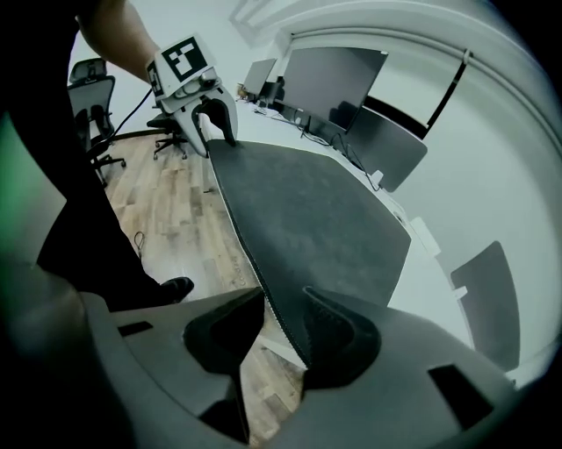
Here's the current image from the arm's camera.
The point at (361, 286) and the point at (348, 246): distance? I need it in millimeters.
48mm

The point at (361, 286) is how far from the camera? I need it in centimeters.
12.6cm

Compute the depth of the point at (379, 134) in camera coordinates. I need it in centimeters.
41.4cm

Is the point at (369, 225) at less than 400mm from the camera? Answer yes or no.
yes

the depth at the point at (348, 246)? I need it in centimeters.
14.7cm

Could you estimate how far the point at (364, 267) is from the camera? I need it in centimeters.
13.9cm

